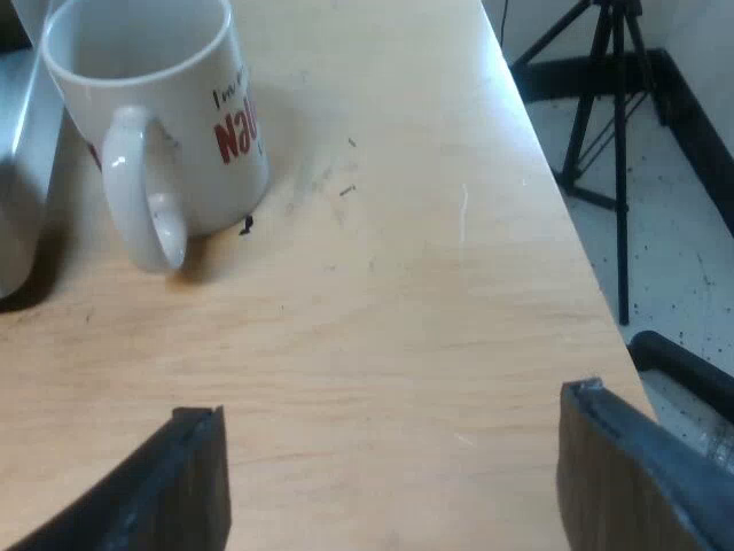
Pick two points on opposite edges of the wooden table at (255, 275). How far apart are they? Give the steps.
True size ≈ 27.2 cm
Edges: (36, 275), (594, 275)
Size in the image = 594 - 36 = 558 px
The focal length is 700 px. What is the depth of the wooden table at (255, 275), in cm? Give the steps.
Distance = focal length × true size / size in the image = 700 × 27.2 / 558 = 34.1 cm
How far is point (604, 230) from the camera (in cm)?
134.6
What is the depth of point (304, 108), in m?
0.417
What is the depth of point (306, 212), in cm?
36.8
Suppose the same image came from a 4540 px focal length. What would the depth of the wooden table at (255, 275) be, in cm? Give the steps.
Distance = focal length × true size / size in the image = 4540 × 27.2 / 558 = 221.3 cm
